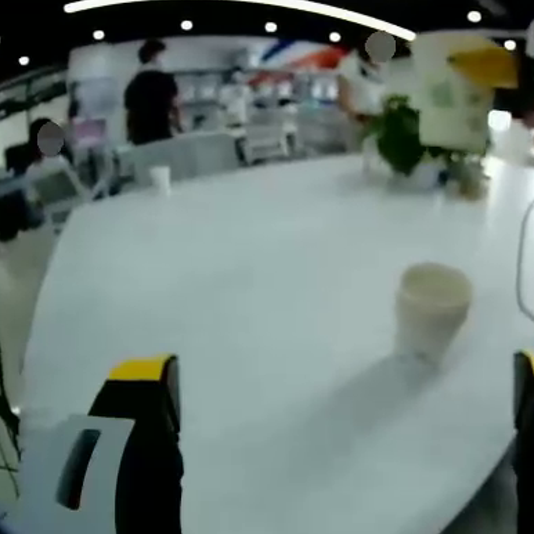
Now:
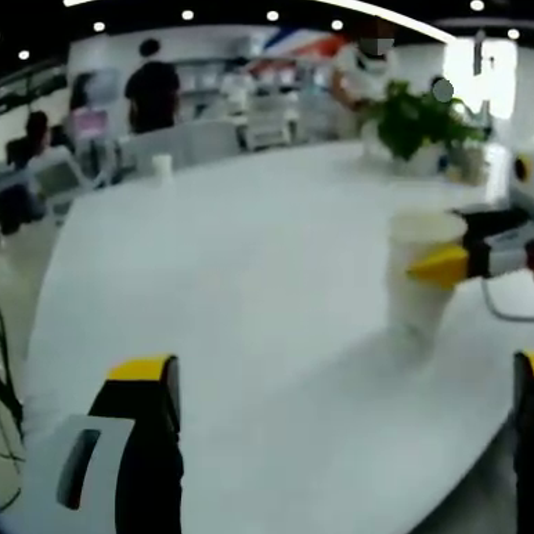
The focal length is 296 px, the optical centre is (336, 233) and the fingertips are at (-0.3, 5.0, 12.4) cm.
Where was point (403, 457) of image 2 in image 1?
[412, 476]
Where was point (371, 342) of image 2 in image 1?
[378, 362]
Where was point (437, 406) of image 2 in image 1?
[447, 426]
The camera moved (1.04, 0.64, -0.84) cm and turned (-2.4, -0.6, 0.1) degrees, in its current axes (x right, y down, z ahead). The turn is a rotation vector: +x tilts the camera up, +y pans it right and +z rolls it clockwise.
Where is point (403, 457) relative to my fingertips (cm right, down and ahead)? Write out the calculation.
In image 1: (412, 476)
Lens distortion: too large to triangulate
Depth by eye: about 20.0 cm
Right of the camera: about 5.8 cm
Down from the camera: about 19.7 cm
Offset = (right, down, depth) - fingertips = (5.8, 19.7, 20.0) - (-0.3, 5.0, 12.4) = (6.1, 14.7, 7.6) cm
Between the fingers? no
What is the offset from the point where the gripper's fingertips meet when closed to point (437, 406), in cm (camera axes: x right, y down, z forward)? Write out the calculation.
In image 1: (447, 426)
Lens distortion: too large to triangulate
Depth by eye: about 24.7 cm
Right of the camera: about 10.1 cm
Down from the camera: about 17.3 cm
Offset = (right, down, depth) - fingertips = (10.1, 17.3, 24.7) - (-0.3, 5.0, 12.4) = (10.4, 12.3, 12.3) cm
Between the fingers? no
